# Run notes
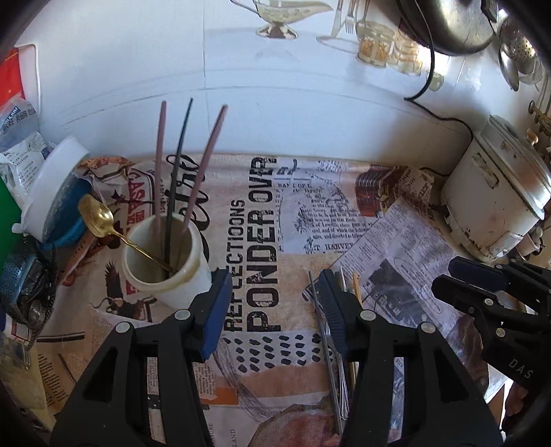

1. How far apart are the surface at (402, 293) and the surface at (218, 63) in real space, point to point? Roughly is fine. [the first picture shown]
~43 cm
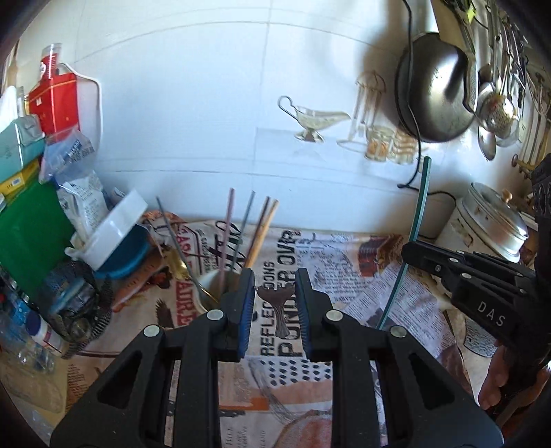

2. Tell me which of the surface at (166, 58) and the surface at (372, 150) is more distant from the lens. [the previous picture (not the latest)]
I'd go with the surface at (372, 150).
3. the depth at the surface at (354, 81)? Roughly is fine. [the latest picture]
Its depth is about 29 cm.
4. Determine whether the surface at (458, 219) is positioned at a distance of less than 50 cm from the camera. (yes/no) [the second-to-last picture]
yes
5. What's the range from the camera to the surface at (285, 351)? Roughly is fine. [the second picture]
About 30 cm from the camera.
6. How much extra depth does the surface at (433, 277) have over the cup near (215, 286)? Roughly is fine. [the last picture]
It's 13 cm deeper.
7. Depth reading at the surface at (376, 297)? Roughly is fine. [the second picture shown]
Maybe 40 cm.
